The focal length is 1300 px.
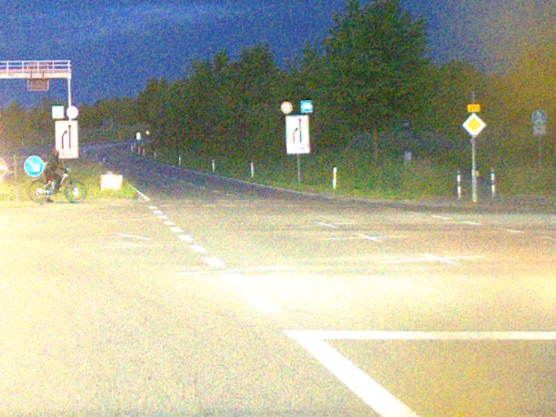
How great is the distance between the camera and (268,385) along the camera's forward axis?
9.10 m

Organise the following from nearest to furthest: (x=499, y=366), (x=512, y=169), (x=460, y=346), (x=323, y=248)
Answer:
(x=499, y=366) < (x=460, y=346) < (x=323, y=248) < (x=512, y=169)

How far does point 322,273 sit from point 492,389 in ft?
31.0

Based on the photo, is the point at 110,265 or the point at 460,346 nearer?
the point at 460,346

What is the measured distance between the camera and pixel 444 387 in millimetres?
9322

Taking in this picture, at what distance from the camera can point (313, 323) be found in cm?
1274

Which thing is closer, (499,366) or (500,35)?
(499,366)

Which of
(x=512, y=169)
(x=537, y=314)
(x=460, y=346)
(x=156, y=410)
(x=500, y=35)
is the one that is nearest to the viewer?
(x=156, y=410)

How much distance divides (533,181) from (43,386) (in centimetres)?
4194

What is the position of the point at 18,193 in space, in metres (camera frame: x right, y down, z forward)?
(-9.35, -0.50, 46.33)

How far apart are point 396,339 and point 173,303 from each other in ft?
11.5

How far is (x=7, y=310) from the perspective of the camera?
13.4m

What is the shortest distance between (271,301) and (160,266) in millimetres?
5045

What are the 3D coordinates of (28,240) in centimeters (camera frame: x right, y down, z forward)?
(-487, 62, 2522)

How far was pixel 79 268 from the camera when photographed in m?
18.9

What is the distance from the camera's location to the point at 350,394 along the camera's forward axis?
8.91 m

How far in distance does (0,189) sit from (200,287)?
1249 inches

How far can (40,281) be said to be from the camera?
16700mm

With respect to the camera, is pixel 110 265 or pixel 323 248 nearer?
pixel 110 265

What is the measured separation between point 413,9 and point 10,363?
62954 mm

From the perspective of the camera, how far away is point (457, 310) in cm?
1406

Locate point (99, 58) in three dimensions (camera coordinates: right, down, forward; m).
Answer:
(-9.88, -7.96, 71.69)

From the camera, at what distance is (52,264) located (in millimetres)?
19624
